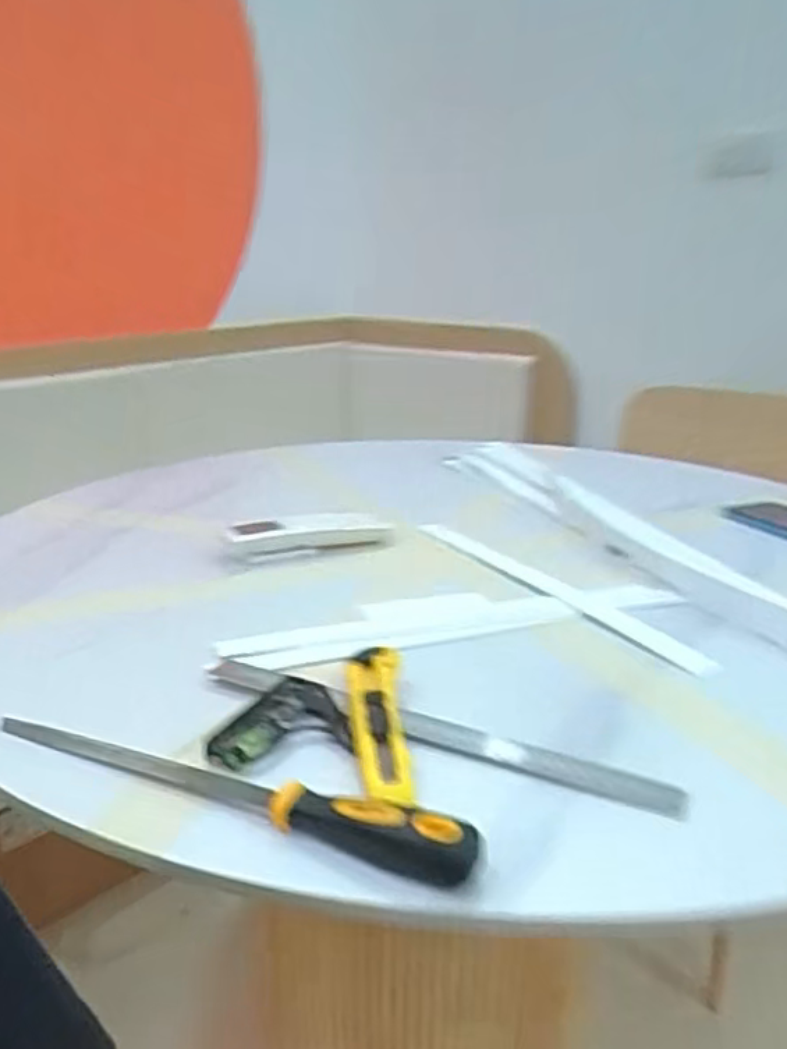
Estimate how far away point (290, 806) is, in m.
0.446
